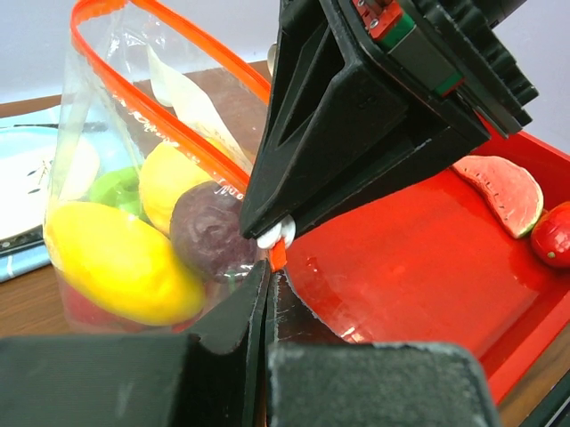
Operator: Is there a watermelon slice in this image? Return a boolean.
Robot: true
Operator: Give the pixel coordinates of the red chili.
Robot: not found
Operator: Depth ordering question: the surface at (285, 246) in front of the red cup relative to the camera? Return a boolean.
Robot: no red cup in view
